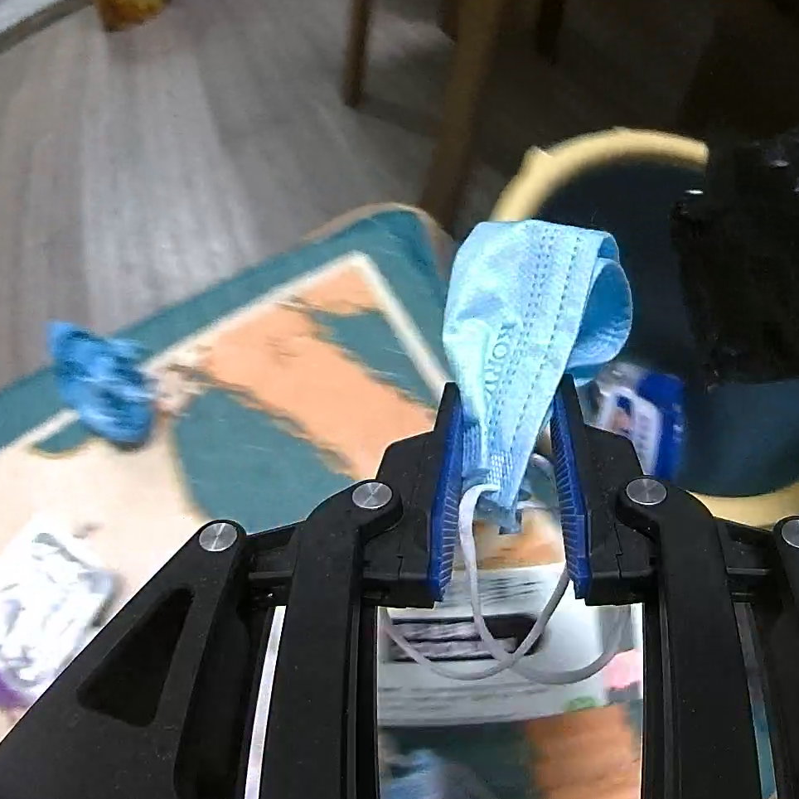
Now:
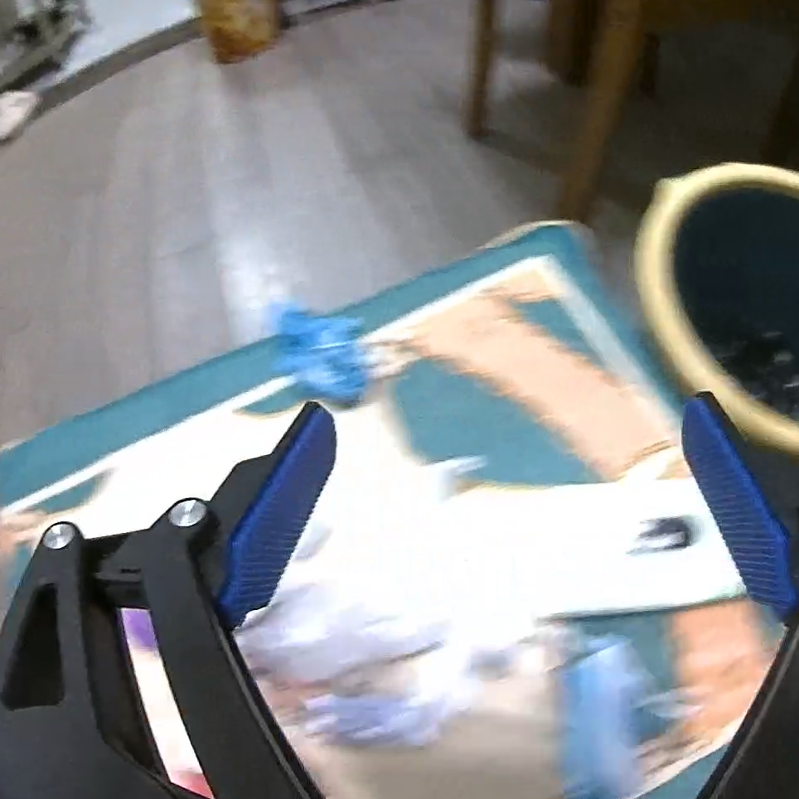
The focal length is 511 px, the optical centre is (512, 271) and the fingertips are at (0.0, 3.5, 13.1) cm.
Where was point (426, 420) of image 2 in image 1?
[212, 470]
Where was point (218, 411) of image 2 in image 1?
[16, 447]
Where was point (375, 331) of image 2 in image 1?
[163, 353]
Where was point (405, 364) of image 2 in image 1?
[188, 397]
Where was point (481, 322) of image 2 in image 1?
[285, 340]
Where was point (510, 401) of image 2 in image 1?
[310, 446]
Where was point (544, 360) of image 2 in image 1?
[356, 393]
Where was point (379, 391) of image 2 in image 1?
[160, 431]
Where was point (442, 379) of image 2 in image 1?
[233, 416]
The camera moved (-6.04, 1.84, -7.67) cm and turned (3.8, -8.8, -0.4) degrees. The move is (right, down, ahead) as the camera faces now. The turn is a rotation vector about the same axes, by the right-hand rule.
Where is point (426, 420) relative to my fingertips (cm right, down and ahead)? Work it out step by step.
Match in image 1: (212, 470)
Lens distortion: too large to triangulate
Depth ≈ 29.2 cm
Right of the camera ≈ -5.1 cm
Down from the camera ≈ 8.9 cm
Offset = (right, down, depth) - fingertips = (-5.1, 8.9, 29.2) - (0.0, 3.5, 13.1) = (-5.1, 5.4, 16.1) cm
Would closing now pinch that exact spot? no
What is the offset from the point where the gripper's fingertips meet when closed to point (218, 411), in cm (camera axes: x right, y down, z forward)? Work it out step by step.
Match in image 1: (16, 447)
Lens distortion: too large to triangulate
Depth ≈ 28.1 cm
Right of the camera ≈ -18.9 cm
Down from the camera ≈ 9.0 cm
Offset = (right, down, depth) - fingertips = (-18.9, 9.0, 28.1) - (0.0, 3.5, 13.1) = (-18.9, 5.5, 15.0) cm
Would closing now pinch that exact spot? no
